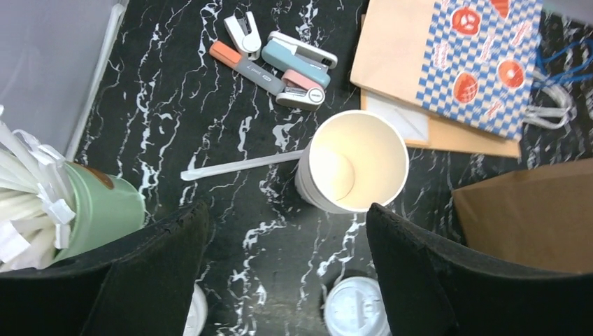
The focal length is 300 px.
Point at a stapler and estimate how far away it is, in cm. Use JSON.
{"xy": [241, 28], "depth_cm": 42.5}
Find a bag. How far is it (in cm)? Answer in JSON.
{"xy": [524, 210], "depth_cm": 34.3}
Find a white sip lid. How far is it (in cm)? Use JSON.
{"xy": [354, 316], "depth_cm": 40.6}
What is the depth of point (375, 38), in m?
0.451
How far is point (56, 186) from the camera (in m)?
0.216
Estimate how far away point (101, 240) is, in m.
0.289
